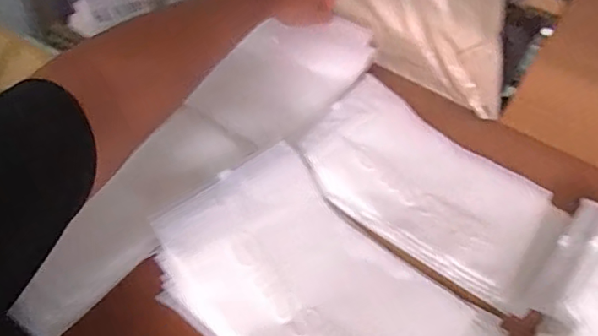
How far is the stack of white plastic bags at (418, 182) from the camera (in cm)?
54.1
